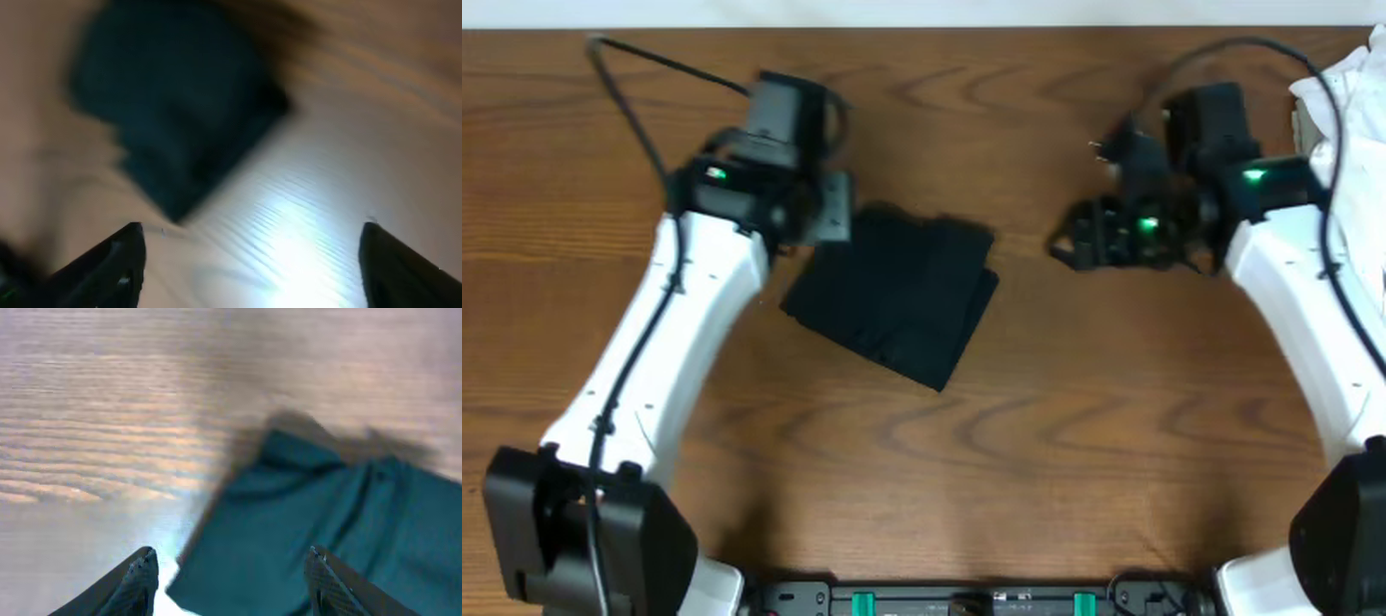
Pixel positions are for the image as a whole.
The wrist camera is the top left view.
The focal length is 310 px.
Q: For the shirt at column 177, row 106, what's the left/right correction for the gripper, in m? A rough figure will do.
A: left 0.07 metres
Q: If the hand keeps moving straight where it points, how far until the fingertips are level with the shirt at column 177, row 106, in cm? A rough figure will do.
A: 19 centimetres
